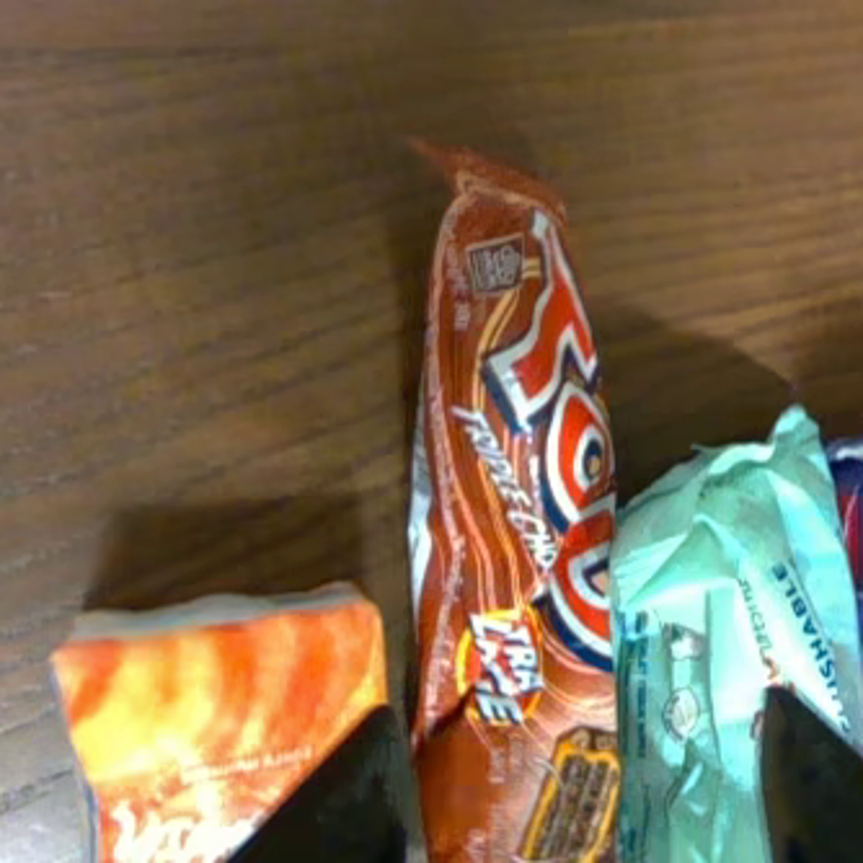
* **end effector tip to the green packet at column 727, row 564 distance:** 6.8 centimetres
